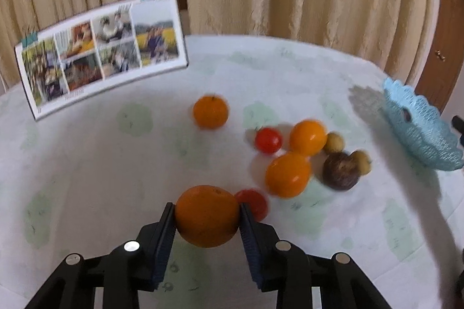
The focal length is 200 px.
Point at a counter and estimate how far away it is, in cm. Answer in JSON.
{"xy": [84, 169], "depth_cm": 18.6}
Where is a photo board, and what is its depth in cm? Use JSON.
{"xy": [101, 51], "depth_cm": 25.8}
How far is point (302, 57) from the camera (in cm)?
37.8
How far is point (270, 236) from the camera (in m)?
0.082
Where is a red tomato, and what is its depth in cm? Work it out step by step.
Pixel: (256, 202)
Edge pixels: (242, 189), (267, 215)
Size in the image = sqrt((267 - 242)^2 + (215 - 189)^2) = 36 px
Physical size: about 2.7 cm
Distance = focal length * physical size / size in the image = 200 * 2.7 / 36 = 15.0 cm
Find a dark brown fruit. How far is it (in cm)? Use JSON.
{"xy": [340, 171], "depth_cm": 15.4}
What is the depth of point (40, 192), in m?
0.164
